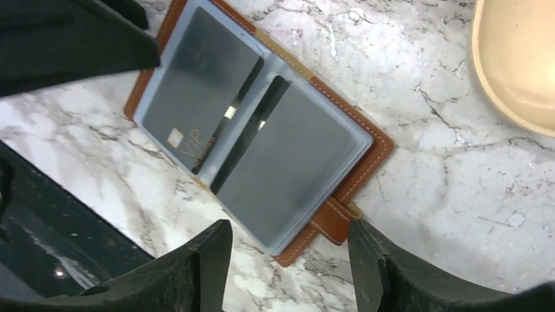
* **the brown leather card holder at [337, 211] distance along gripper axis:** 2.7 centimeters
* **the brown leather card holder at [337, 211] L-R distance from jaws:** 2.5 centimeters to the right
